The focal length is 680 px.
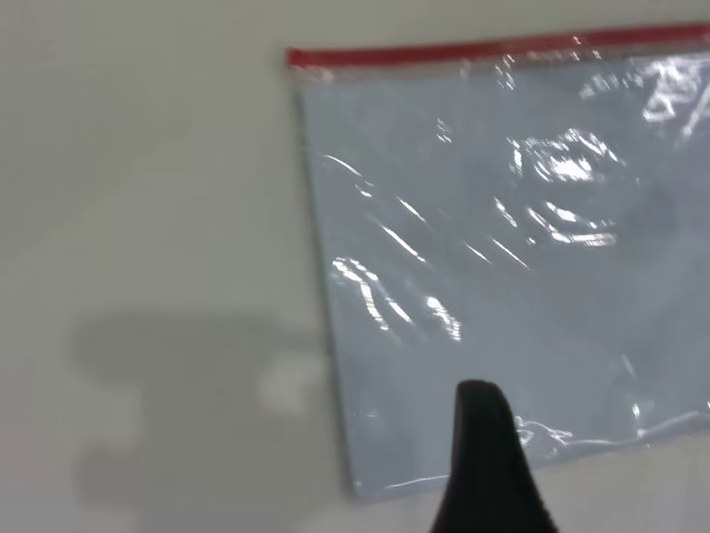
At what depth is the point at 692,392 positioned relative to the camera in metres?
0.39

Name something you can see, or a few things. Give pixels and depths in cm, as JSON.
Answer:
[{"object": "bag", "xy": [500, 278], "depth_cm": 37.4}, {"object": "red zipper", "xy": [476, 50], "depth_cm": 39.2}]

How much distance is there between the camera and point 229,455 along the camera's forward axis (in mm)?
329

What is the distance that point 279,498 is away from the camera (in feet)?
1.09

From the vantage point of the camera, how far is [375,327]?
1.161ft

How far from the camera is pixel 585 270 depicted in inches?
15.24

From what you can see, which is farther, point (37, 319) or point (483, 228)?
point (483, 228)

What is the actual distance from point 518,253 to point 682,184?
11.8 centimetres

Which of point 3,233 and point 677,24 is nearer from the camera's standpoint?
point 3,233

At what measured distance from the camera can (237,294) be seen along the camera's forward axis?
1.124 feet

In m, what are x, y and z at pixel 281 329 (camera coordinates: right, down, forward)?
(-0.041, 0.028, 0.344)

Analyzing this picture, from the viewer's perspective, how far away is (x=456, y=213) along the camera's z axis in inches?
14.74

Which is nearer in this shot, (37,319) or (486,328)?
(37,319)

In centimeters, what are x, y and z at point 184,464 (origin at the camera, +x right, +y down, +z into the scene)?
(-8.4, 9.0, 32.4)

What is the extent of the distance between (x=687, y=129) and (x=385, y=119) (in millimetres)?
191

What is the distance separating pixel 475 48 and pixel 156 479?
0.29 metres

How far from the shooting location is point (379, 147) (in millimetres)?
372

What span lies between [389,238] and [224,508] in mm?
158
